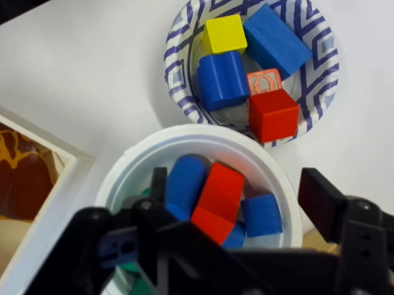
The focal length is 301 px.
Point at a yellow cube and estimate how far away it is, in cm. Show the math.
Location: (224, 36)
Endpoints: (201, 41), (244, 33)
Apparent size = √((244 − 201)² + (41 − 33)²) = 44 px
Actual size ≈ 3.8 cm
Distance from the camera = focal length × actual size / apparent size = 301 × 3.8 / 44 = 26.0 cm
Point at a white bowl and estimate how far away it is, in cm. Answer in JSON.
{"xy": [199, 130], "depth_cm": 22.0}
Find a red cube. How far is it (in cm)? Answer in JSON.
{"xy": [273, 117], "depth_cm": 23.0}
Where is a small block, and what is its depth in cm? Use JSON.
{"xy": [265, 81], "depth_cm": 25.9}
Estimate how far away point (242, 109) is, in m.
0.286
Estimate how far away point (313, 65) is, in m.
0.273
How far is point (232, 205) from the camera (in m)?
0.212
